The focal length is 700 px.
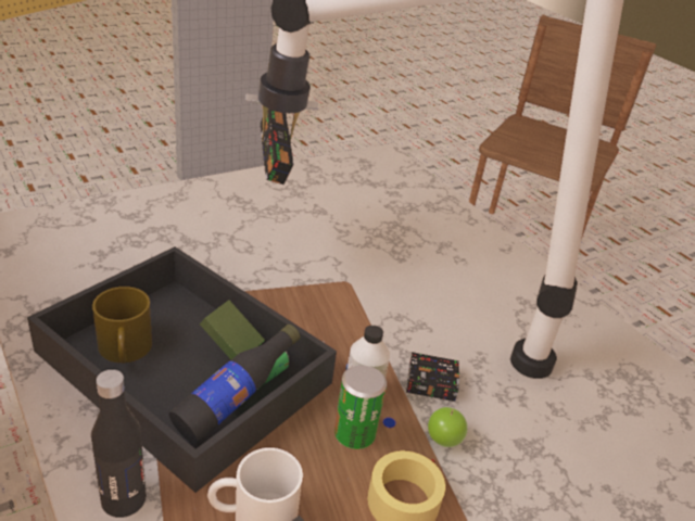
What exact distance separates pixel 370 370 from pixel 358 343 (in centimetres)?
6.3

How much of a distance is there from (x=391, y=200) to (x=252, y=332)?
0.65 meters

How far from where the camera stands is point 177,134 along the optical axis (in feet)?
9.36

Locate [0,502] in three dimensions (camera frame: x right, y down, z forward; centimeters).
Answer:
(-82.7, 57.6, 165.7)

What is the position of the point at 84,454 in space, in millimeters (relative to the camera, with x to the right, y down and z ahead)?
(-381, 280, 1005)

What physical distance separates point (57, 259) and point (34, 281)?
0.07m

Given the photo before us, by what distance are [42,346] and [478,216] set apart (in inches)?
40.06

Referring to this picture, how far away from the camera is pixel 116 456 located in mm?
859

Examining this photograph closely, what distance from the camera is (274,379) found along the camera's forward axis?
3.820 feet

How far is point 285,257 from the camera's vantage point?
4.779 ft

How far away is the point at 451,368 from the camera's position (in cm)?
119.5

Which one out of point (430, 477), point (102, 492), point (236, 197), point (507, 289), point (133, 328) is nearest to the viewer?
point (102, 492)

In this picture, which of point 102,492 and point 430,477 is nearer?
point 102,492

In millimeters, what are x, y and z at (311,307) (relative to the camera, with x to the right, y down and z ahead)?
(-70, 91, 1332)

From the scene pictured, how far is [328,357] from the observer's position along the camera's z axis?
111.9cm

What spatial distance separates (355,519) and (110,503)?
330mm

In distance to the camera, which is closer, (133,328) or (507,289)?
(133,328)

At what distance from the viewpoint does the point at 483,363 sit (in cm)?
126.2

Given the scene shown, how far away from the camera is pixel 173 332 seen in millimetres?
1228

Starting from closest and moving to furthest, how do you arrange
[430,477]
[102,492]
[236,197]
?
1. [102,492]
2. [430,477]
3. [236,197]

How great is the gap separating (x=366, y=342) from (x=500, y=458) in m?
0.28

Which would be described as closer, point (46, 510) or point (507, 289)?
point (507, 289)

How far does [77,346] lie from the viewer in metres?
1.17
